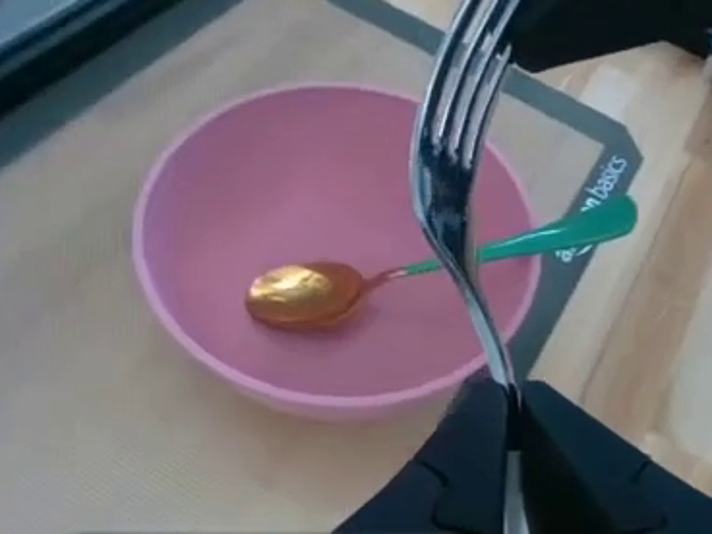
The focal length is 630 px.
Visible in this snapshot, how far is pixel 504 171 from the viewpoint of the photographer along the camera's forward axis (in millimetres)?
266

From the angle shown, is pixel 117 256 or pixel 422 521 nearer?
pixel 422 521

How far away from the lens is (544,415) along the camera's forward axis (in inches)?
3.36

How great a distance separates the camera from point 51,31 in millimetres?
391

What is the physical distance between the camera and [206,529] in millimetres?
250

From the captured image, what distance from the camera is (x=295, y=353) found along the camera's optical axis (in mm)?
285

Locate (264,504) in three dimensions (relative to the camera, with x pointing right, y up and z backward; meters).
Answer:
(-0.036, -0.096, -0.256)

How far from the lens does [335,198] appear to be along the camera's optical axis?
30.8cm

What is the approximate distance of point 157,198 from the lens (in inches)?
9.87

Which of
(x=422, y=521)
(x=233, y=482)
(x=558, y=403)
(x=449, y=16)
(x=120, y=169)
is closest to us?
(x=422, y=521)

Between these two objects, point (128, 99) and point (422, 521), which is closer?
point (422, 521)

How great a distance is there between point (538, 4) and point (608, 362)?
0.227m

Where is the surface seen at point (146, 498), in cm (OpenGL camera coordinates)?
(-8.1, -9.1, -25.6)

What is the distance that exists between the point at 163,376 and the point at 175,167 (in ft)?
0.299

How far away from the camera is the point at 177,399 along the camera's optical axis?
0.919 ft

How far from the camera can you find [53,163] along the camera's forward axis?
349 millimetres

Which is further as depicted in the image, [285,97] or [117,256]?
[117,256]

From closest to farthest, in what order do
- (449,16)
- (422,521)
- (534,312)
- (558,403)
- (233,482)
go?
(422,521) → (558,403) → (233,482) → (534,312) → (449,16)

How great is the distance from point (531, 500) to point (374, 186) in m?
0.230

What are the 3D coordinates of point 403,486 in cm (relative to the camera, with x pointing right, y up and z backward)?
(0.5, -2.4, -6.7)

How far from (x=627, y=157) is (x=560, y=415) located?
0.337 meters

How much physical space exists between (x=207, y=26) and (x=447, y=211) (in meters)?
0.367

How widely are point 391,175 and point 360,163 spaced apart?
0.016 metres
